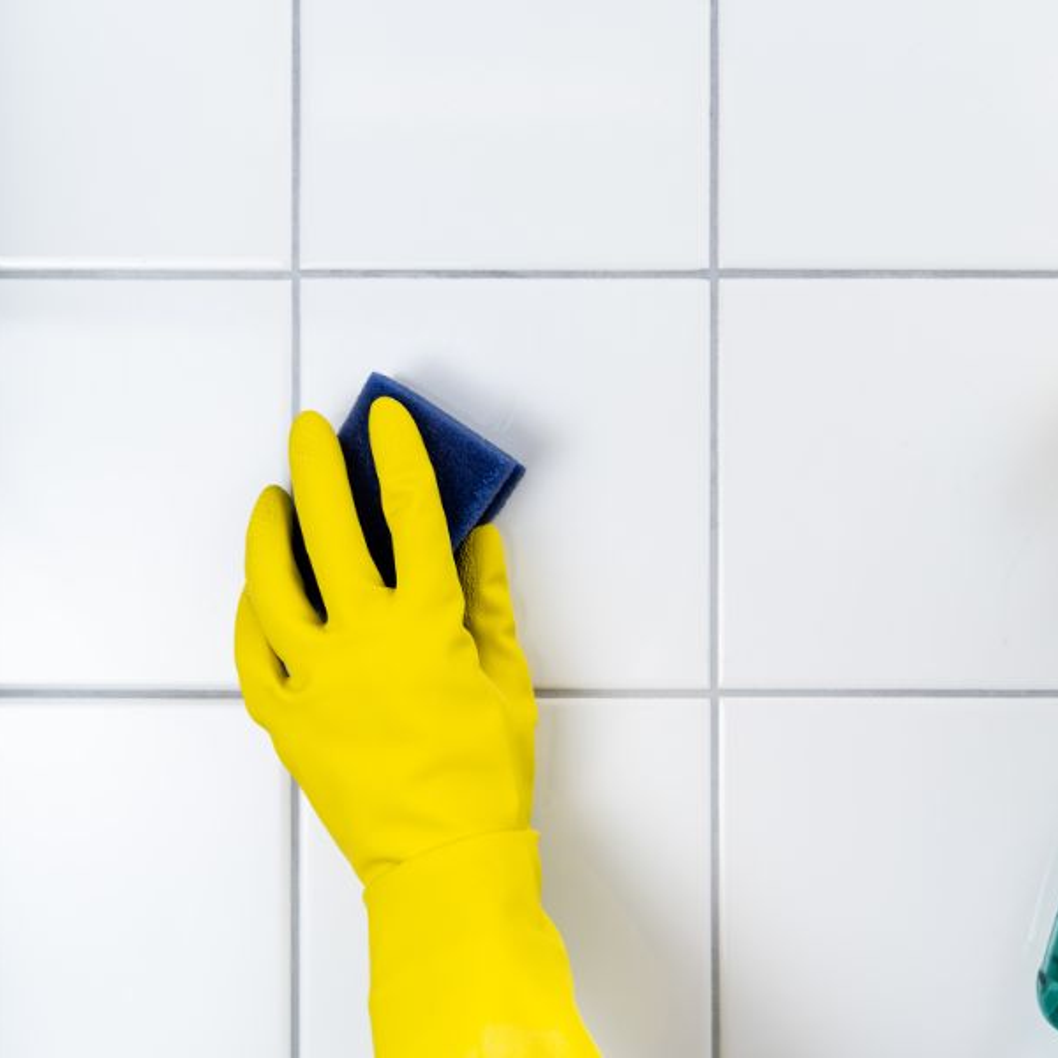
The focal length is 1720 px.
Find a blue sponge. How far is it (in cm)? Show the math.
Position in the image: (452, 466)
Endpoints: (341, 431), (505, 503)
Size in the image = sqrt((505 - 341)^2 + (503 - 431)^2) = 179 px
Real size ≈ 6.3 cm
Depth = focal length * real size / size in the image = 1720 * 6.3 / 179 = 60.5 cm
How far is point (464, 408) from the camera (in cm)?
63.2
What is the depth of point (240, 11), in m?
0.63
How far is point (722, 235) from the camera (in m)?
0.63
